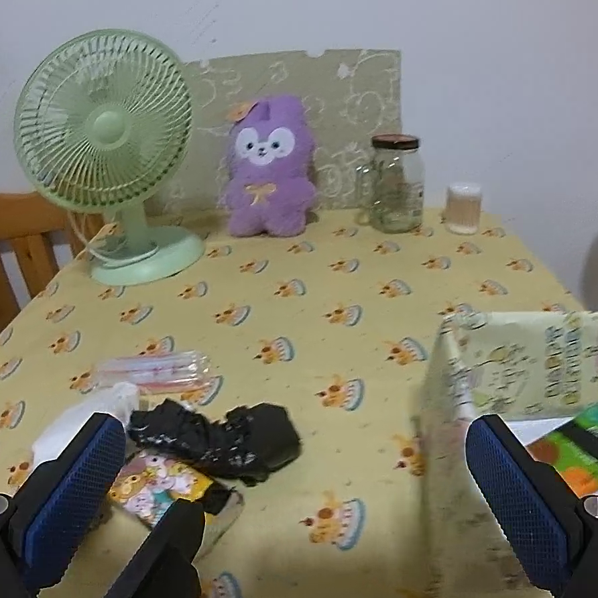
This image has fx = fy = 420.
Prompt: Suppose both were swapped for identical balls at the same spots. Which ball would appear larger, the purple plush bunny or the green fan?
Response: the green fan

Prompt: Leave the leftmost of the two items and take the other. Which one gets taken, the green fan or the purple plush bunny?
Response: the purple plush bunny

Prompt: Would cropping away the right half of this picture keep the green fan in view?
Response: yes

Prompt: If something moved straight from the lens to each object at the same pace, which trip, to the green fan or the purple plush bunny, would be quicker?
Response: the green fan

